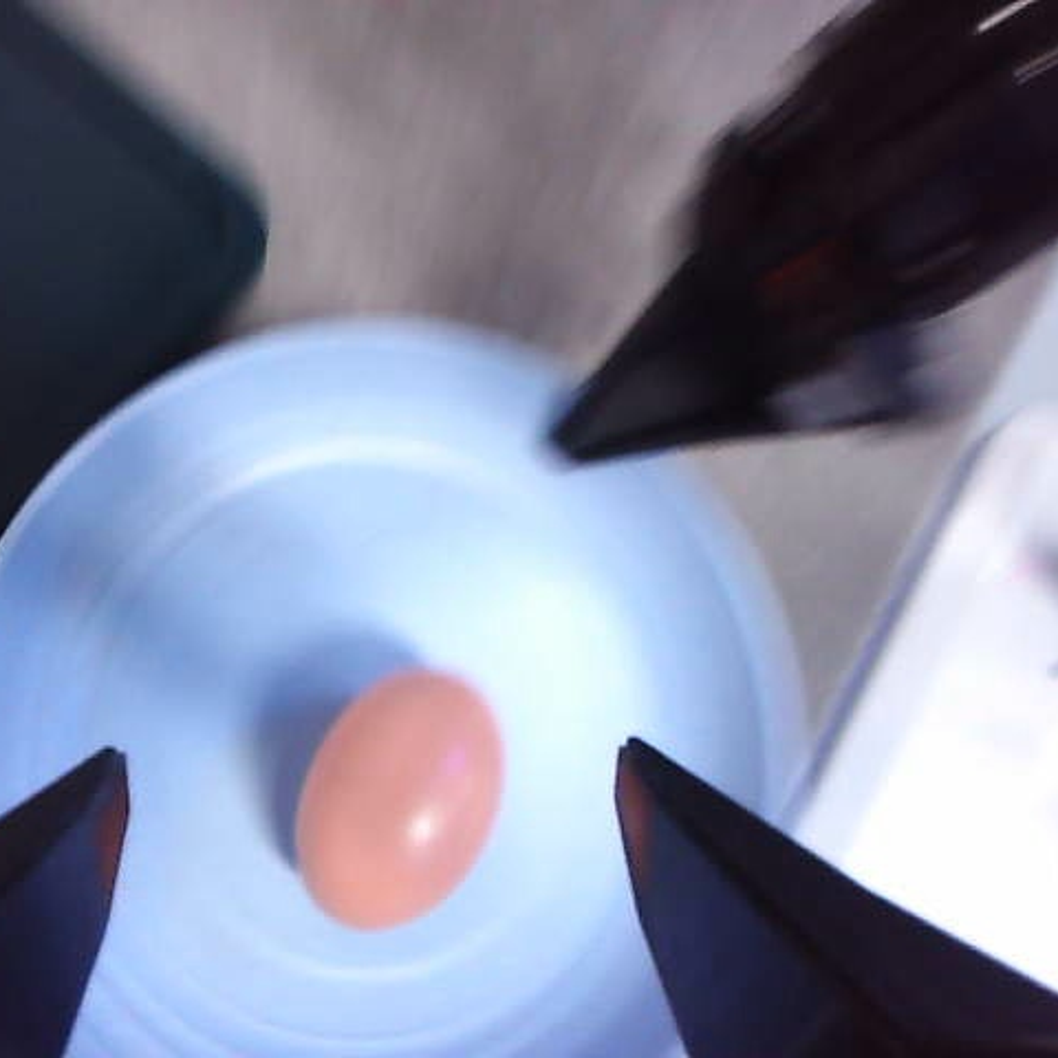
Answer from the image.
the pinkish-brown egg located at x=400, y=794 depth (from camera): 0.227 meters
the pinkish-brown egg located at x=400, y=794 width across: 0.046 meters
lens-to-plate located at x=338, y=505 distance: 0.282 meters
